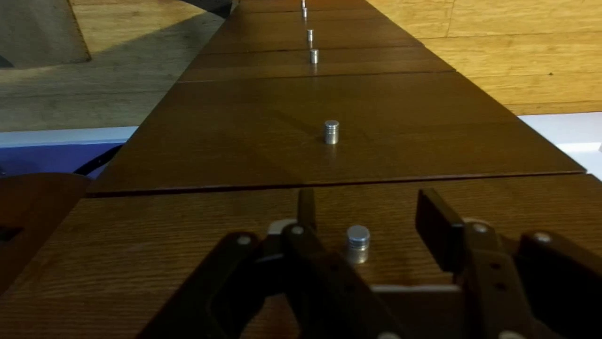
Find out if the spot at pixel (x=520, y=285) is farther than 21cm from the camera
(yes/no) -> No.
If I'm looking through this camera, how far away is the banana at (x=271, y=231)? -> Not in this picture.
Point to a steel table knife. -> No steel table knife in this image.
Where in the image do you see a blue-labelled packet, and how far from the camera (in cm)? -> No blue-labelled packet in this image.
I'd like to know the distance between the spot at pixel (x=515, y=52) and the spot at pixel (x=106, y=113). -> ~140.9cm.
